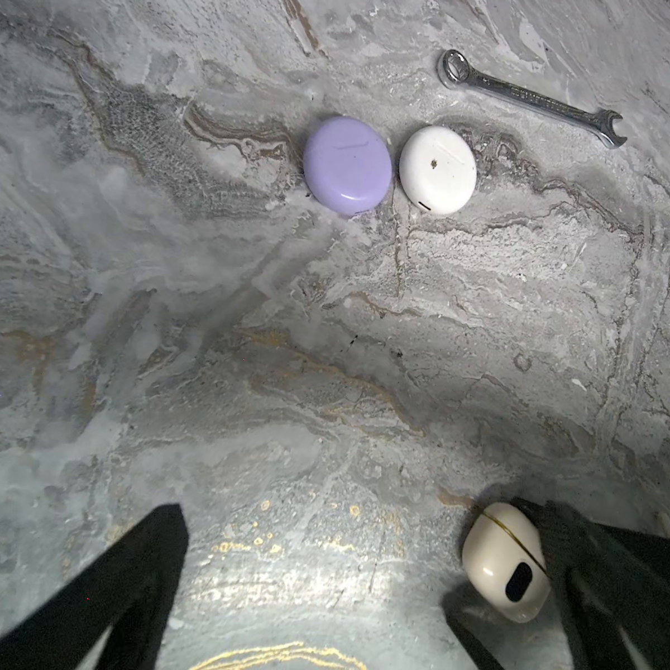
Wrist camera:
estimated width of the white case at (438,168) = 4.8 cm
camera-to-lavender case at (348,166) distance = 19.9 cm
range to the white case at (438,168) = 21.7 cm
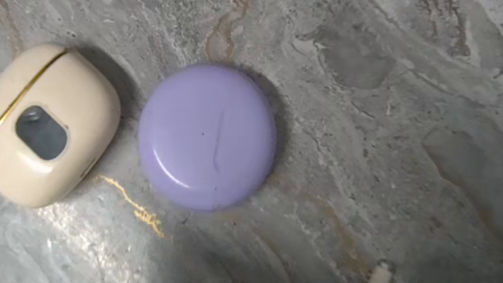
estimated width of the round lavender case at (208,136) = 4.7 cm
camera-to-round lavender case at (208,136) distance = 13.4 cm
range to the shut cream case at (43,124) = 13.7 cm
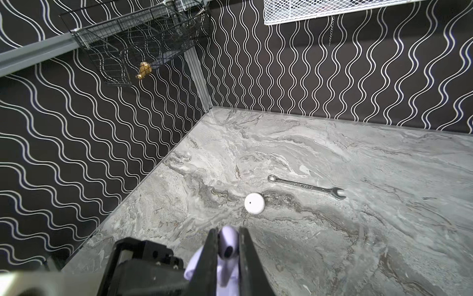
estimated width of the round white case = 4.9 cm
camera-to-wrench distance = 41.4 cm
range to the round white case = 39.6 cm
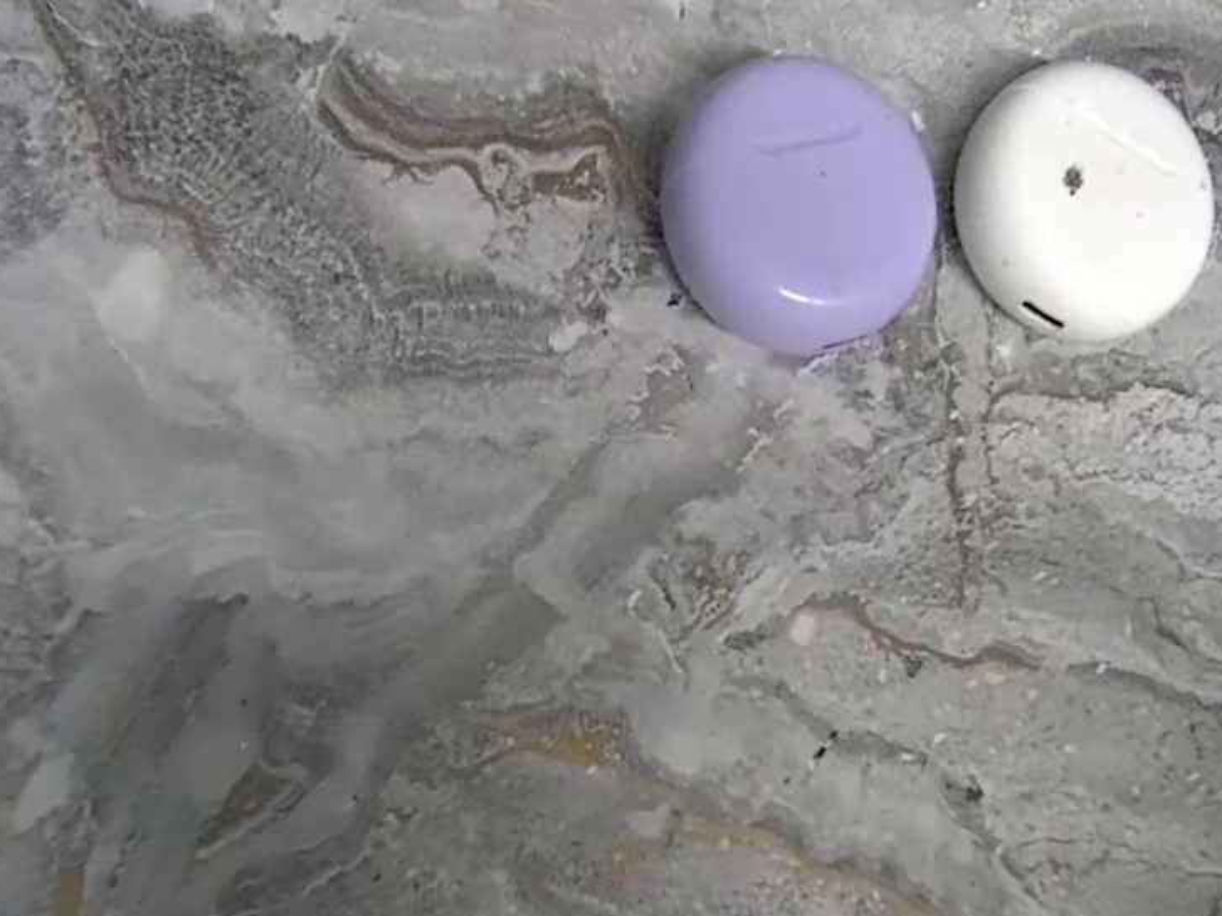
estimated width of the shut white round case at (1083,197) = 4.9 cm
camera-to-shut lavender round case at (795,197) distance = 19.2 cm
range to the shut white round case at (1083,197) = 20.4 cm
